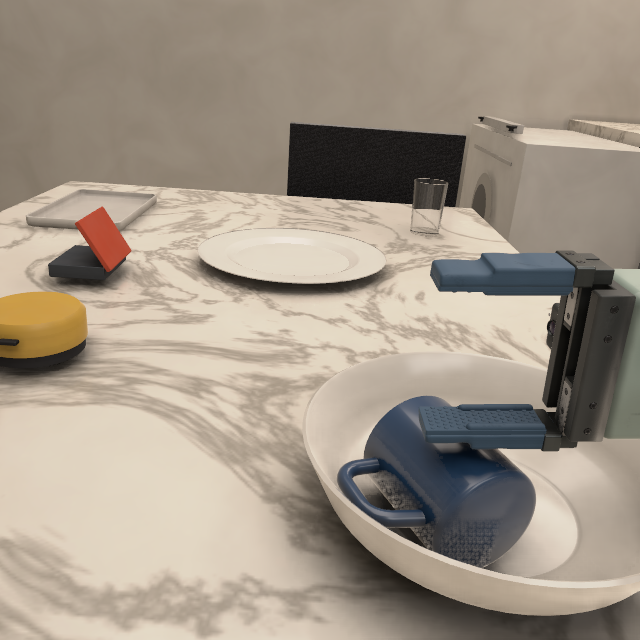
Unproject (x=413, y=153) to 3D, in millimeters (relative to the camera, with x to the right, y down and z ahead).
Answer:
(257, -457, 1645)

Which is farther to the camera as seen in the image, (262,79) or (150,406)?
(262,79)

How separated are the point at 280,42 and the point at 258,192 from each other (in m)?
0.885

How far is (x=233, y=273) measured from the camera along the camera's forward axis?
2.944 ft

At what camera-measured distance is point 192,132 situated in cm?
368.7

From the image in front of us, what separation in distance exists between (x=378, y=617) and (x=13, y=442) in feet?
1.106

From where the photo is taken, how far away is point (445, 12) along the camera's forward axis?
3422 millimetres

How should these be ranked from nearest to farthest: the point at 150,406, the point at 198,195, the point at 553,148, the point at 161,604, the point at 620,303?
the point at 620,303 → the point at 161,604 → the point at 150,406 → the point at 198,195 → the point at 553,148

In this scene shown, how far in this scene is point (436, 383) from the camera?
563 mm

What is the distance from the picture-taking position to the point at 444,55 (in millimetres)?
3509

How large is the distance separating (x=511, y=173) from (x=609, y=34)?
140.6 cm

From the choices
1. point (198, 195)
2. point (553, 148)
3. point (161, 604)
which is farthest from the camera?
point (553, 148)

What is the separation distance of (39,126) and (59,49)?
47.4cm

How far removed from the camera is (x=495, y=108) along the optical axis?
362.0 cm

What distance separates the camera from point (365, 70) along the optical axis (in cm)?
354.3

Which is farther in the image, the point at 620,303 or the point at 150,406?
the point at 150,406

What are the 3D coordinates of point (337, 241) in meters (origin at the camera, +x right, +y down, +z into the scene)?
(0.033, -0.146, 1.118)

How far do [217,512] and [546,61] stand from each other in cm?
376.4

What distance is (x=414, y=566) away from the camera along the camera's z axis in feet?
1.132

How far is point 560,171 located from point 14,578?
273.2 cm

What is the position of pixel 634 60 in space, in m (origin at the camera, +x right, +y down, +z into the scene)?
(1.844, -1.521, 3.512)

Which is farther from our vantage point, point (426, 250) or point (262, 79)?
point (262, 79)

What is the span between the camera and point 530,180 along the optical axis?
267.5cm
